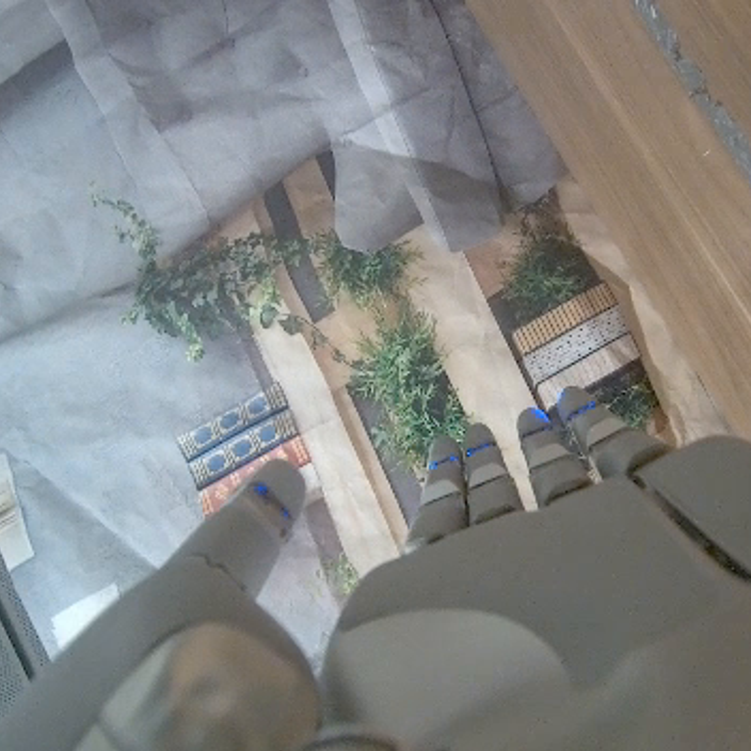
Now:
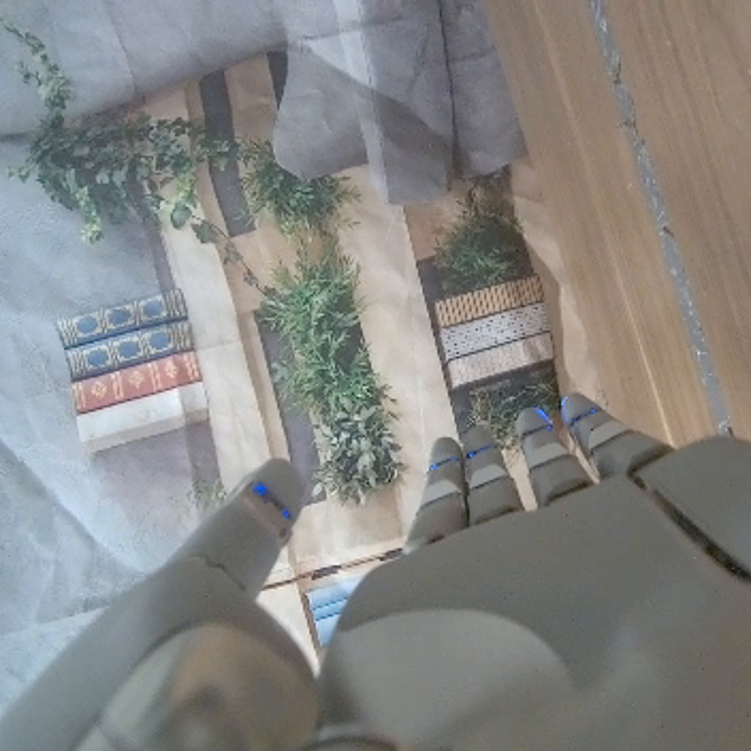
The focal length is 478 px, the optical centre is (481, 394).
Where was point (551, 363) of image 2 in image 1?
[639, 362]
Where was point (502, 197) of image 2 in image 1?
[554, 217]
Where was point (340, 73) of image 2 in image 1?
[381, 153]
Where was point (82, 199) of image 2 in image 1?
[183, 325]
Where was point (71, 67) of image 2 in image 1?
[156, 217]
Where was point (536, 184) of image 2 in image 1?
[584, 197]
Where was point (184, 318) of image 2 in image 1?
[285, 408]
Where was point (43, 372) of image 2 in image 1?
[172, 488]
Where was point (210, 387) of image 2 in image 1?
[318, 465]
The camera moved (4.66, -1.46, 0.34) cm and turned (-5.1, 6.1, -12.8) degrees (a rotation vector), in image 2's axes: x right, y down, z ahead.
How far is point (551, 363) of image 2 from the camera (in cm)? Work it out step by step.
Match in image 1: (639, 362)
Lens distortion: small
Without the rotation = (639, 362) rotated by (5.1, -6.1, 12.8) degrees = (593, 350)
Disparity in x = 593 - 551 = 42 px
Pixels from centre = 593 - 481 = 112 px
Depth = (focal length × move right - pixels from centre × move ahead) / disparity = (478 × 4.66 - 112 × 0.34) / 42 = (2227.48 - 38.08) / 42 = 2189.4 / 42 = 52.1 cm
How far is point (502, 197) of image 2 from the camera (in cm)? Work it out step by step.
Match in image 1: (554, 217)
Lens distortion: small, but non-square pixels can throw off triangulation
Estimated depth ≈ 52.4 cm
